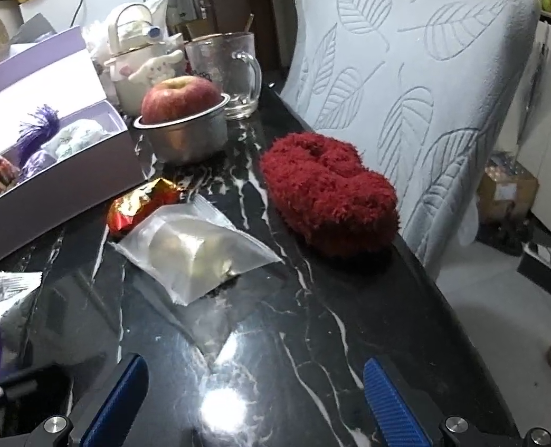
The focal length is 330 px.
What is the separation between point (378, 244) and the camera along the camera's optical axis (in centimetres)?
17.9

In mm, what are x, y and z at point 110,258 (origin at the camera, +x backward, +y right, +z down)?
(-217, -121, 23)

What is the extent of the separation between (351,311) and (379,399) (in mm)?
71

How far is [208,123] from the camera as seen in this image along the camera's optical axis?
0.919 ft

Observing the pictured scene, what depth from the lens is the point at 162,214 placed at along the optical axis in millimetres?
195

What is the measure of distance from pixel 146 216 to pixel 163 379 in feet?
0.386

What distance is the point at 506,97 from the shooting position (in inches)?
8.65

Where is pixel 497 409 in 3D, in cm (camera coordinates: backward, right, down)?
(-10.9, 10.9, 8.3)

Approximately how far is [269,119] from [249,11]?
3698 mm

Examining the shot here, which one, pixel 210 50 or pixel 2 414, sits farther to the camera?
pixel 210 50

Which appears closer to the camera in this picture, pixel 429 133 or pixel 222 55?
pixel 429 133

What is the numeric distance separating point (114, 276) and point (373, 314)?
0.554ft

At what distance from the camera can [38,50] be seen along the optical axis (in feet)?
1.430

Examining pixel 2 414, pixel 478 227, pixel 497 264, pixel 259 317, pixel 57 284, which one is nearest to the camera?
pixel 2 414

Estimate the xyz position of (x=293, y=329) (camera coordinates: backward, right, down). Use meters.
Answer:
(-0.159, 0.009, 0.054)

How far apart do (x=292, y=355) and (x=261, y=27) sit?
13.180ft

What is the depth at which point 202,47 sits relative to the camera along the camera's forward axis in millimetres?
335

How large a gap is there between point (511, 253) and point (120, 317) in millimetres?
1459

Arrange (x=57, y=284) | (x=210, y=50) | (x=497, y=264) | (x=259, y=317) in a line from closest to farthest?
(x=259, y=317), (x=57, y=284), (x=210, y=50), (x=497, y=264)

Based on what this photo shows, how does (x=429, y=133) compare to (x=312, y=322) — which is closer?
(x=312, y=322)

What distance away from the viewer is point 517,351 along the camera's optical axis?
0.794m

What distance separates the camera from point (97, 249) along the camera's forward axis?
0.229 m

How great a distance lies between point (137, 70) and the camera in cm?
41.0
